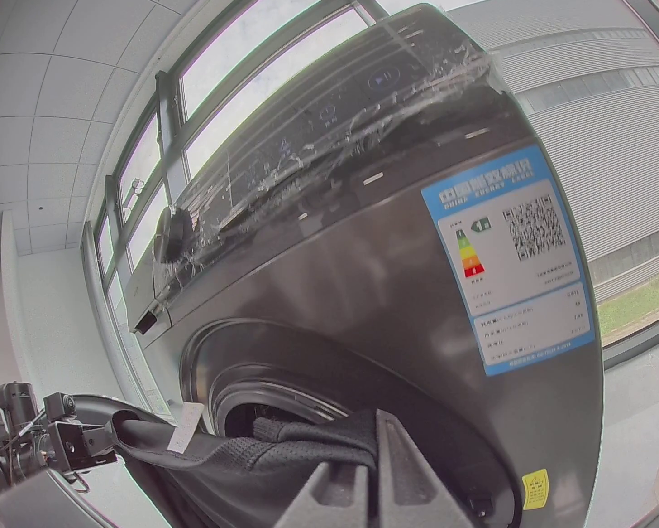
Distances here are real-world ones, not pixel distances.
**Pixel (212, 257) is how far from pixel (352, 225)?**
0.133 m

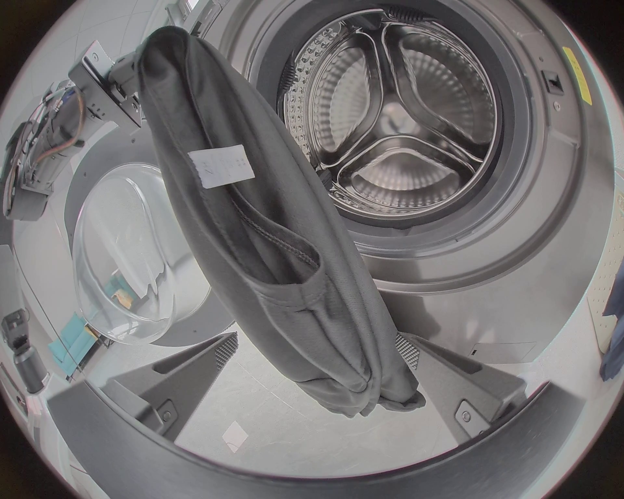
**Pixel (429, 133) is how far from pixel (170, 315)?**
0.599 m

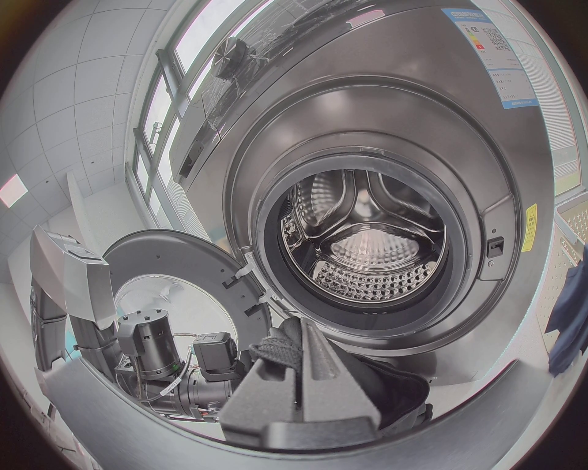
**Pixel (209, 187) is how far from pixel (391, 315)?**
0.433 m

